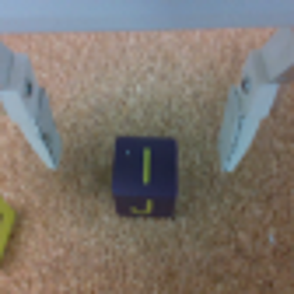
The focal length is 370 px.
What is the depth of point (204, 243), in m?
0.214
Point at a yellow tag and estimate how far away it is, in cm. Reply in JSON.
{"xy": [8, 215], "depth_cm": 21.2}
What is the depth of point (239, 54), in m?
0.280
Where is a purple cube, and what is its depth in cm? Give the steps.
Pixel: (145, 169)
Endpoints: (113, 176), (176, 176)
Apparent span = 176 − 113 = 63 px
True span ≈ 3.3 cm
Distance = focal length × true span / apparent span = 370 × 3.3 / 63 = 19.4 cm
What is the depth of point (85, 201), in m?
0.224
